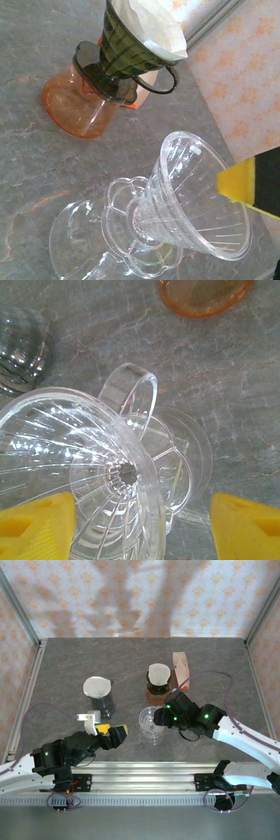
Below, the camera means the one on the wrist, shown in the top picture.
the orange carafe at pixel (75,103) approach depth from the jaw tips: 27.3 centimeters.
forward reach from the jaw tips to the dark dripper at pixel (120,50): 24.6 centimeters.
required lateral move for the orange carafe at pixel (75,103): Left.
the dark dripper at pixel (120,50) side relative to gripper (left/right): Left.
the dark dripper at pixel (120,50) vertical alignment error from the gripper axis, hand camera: Up 5.9 centimeters.
